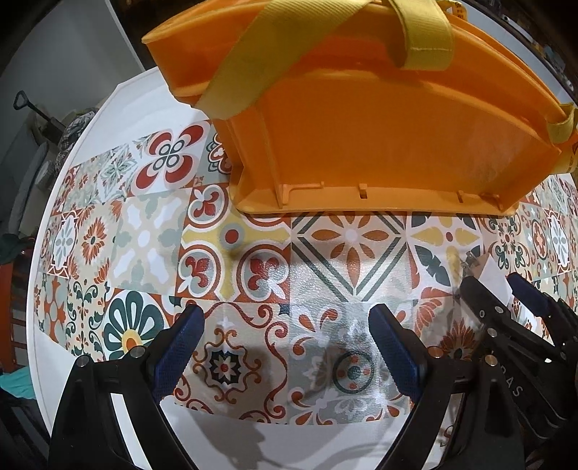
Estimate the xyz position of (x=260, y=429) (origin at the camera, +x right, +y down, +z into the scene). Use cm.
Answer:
(-1.9, 13.5, 12.2)

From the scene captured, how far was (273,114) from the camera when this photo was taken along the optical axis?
0.08 m

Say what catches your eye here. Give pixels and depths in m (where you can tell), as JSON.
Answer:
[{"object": "orange plastic caddy", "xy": [361, 119], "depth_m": 0.086}, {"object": "tile-patterned mat", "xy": [235, 253], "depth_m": 0.166}, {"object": "round white table", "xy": [54, 361]}]

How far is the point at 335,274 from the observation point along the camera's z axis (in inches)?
6.07

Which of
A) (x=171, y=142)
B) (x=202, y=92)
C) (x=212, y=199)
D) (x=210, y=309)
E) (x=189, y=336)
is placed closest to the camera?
(x=202, y=92)

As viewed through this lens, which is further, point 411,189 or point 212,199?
point 212,199

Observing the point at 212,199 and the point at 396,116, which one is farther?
the point at 212,199

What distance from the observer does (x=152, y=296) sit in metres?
0.16

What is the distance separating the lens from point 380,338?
0.10 meters

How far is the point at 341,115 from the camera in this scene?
0.08 metres

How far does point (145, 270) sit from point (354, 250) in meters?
0.18

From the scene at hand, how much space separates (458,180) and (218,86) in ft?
0.57

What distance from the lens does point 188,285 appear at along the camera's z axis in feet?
0.53

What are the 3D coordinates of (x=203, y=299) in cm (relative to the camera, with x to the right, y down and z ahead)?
(-6.3, 4.0, 15.7)

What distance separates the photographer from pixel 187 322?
0.305 ft

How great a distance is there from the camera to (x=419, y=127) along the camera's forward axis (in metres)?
0.08

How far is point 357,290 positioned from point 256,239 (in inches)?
3.28

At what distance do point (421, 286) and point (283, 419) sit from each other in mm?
142
